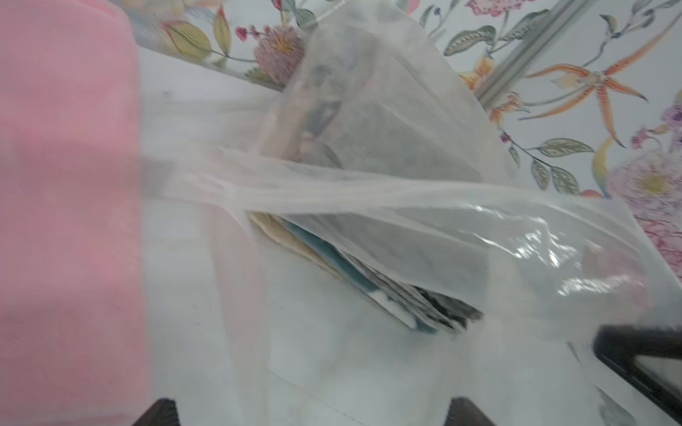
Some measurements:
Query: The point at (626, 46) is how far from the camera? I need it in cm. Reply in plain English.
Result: Relative to the camera, the point at (626, 46) sits at a depth of 64.5 cm.
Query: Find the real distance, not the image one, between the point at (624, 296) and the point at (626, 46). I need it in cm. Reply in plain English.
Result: The distance from the point at (624, 296) to the point at (626, 46) is 64.6 cm.
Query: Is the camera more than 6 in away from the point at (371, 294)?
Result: yes
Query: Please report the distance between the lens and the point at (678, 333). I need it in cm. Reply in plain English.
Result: The camera is separated from the point at (678, 333) by 17.2 cm.
